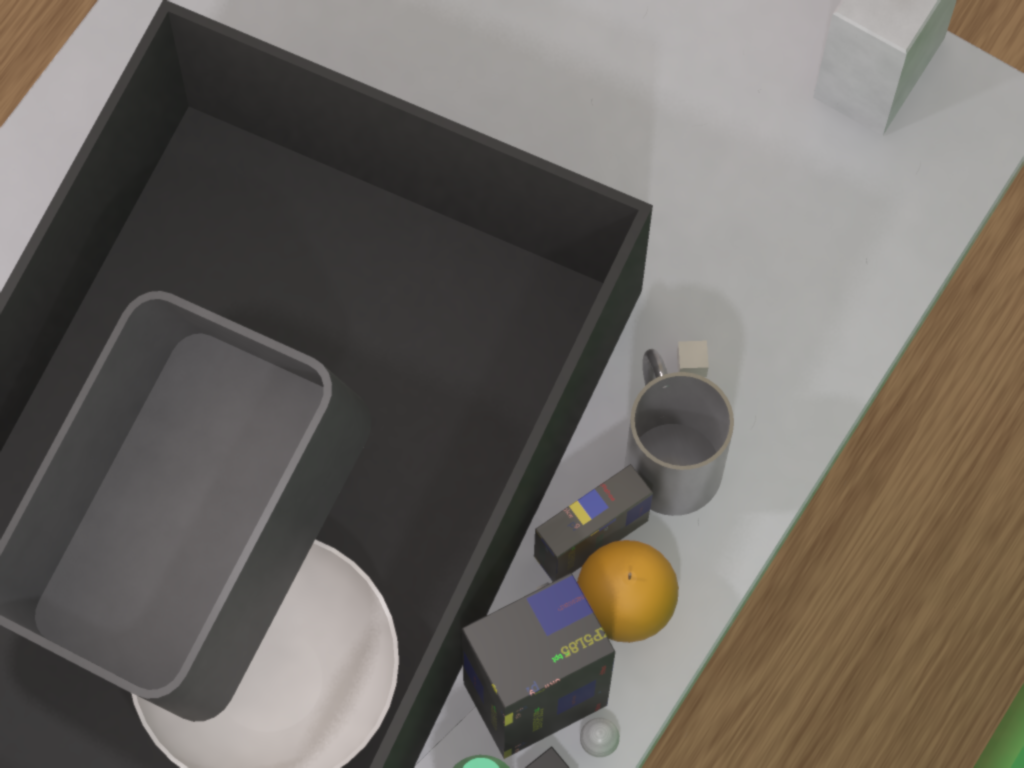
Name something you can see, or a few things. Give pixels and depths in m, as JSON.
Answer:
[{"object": "box", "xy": [537, 665], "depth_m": 2.118}]

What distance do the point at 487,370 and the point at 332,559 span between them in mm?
209

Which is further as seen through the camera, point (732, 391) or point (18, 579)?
point (732, 391)

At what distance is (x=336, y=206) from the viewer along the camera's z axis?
2405 mm

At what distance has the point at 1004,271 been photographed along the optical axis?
316.9 cm

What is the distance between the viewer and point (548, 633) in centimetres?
212.6

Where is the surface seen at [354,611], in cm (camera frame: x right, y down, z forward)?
(-11.7, 16.9, 226.6)

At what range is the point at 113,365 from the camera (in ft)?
7.254

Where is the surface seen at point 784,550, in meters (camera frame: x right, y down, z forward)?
(0.274, 0.167, 3.065)

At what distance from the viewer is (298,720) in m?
2.259

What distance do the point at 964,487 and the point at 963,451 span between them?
38 millimetres

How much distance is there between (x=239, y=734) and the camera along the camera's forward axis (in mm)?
2254

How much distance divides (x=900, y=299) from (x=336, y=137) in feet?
1.502

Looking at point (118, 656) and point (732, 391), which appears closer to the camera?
point (118, 656)

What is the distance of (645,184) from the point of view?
2.416 metres

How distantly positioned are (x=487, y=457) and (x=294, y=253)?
0.744ft

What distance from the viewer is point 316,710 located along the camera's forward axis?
2261 millimetres
